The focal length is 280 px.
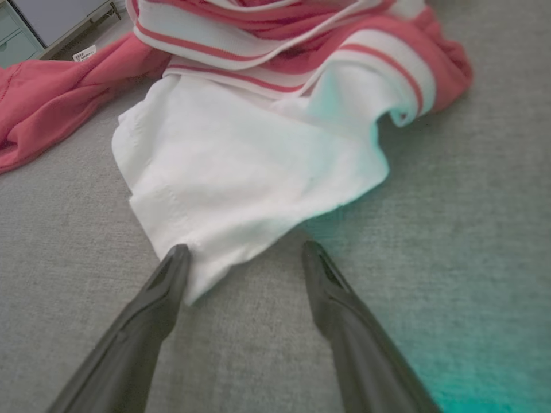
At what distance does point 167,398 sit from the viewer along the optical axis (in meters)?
0.077

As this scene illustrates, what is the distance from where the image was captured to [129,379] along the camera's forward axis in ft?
0.184

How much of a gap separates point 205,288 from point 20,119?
204 millimetres

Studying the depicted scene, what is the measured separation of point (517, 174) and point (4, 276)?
212mm

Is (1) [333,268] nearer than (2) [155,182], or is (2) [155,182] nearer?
(1) [333,268]

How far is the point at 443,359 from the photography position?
0.227 feet

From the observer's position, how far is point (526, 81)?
0.367 ft

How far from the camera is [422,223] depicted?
0.089m

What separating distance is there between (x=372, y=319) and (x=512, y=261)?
0.040 m

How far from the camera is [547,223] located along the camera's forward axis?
3.19 inches

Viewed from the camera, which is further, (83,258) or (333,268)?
(83,258)

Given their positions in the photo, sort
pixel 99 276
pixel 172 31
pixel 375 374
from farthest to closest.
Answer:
pixel 172 31, pixel 99 276, pixel 375 374

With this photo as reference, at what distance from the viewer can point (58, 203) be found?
141mm

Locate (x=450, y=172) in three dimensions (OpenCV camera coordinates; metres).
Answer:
(0.054, -0.010, 0.096)

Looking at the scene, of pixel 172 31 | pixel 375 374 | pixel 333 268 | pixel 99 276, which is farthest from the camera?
pixel 172 31

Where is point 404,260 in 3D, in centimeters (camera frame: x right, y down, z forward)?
(3.6, 1.5, 8.4)

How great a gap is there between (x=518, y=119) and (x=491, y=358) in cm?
7.9

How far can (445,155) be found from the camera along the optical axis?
0.329 feet

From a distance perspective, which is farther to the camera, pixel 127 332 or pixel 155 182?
pixel 155 182

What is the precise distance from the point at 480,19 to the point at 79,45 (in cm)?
288.6

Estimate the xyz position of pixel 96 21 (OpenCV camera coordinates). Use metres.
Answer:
(-1.551, -1.615, 2.372)

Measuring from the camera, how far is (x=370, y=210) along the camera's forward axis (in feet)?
0.312

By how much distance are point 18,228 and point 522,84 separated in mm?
238
